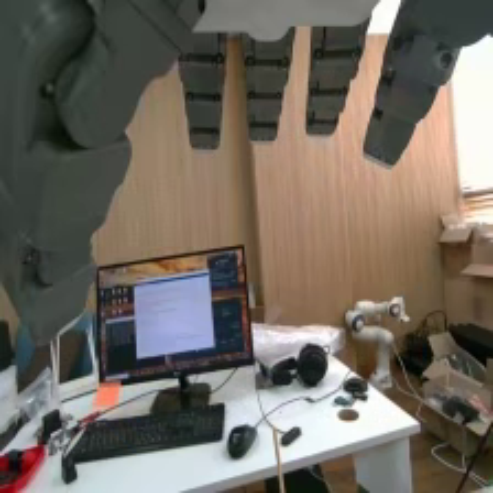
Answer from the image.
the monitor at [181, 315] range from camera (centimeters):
105
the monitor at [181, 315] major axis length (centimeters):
52
